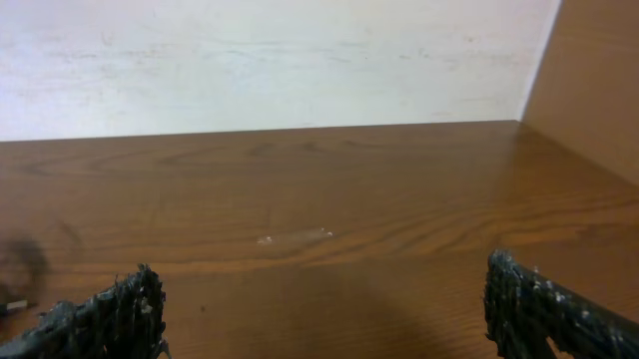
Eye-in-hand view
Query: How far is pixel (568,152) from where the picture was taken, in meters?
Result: 0.556 meters
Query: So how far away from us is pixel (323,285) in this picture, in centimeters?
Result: 30.1 centimeters
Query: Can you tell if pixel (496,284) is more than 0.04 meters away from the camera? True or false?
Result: true
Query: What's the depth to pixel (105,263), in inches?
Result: 12.6 inches
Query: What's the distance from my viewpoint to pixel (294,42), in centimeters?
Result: 53.9 centimeters
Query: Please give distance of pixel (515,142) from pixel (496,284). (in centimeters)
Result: 59.6 centimeters
